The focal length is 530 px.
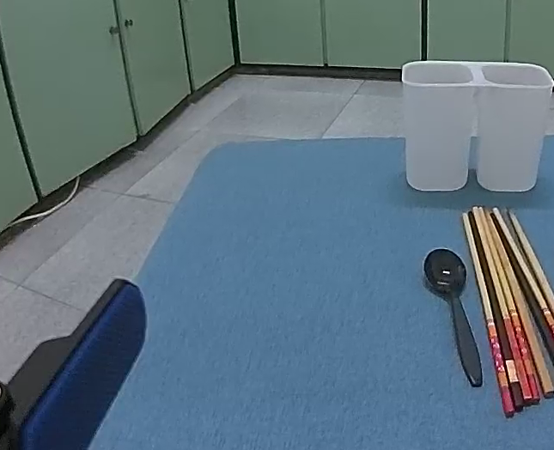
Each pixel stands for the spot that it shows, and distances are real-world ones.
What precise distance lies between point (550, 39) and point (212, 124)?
4.853 ft

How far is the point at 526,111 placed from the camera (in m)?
0.465

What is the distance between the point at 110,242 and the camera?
1.464 m

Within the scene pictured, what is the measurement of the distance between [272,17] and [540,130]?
6.994ft

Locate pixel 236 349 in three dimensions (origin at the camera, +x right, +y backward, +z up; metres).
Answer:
(-0.032, -0.390, -0.094)

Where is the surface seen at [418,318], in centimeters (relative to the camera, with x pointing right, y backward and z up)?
(10.6, -39.2, -7.4)

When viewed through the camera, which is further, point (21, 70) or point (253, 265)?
point (21, 70)

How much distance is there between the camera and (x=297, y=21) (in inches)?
92.41

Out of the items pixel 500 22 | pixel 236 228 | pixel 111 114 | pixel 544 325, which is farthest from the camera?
pixel 500 22

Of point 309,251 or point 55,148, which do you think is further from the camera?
point 55,148

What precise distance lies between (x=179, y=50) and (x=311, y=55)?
0.670 metres

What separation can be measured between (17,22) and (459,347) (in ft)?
4.789

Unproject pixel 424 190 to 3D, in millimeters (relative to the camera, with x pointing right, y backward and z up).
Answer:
(156, -543, 35)

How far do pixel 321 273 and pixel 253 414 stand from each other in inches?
6.05

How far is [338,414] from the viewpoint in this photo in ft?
1.084

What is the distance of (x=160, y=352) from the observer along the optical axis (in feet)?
1.286

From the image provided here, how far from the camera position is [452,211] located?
504 millimetres

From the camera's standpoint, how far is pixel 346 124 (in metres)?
1.960

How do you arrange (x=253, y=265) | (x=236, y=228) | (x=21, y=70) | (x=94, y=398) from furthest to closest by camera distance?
(x=21, y=70), (x=236, y=228), (x=253, y=265), (x=94, y=398)

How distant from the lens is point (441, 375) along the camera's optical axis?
344 mm

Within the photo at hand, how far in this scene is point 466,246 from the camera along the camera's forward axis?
0.456m

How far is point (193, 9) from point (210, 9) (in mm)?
147

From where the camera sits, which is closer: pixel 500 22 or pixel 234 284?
pixel 234 284
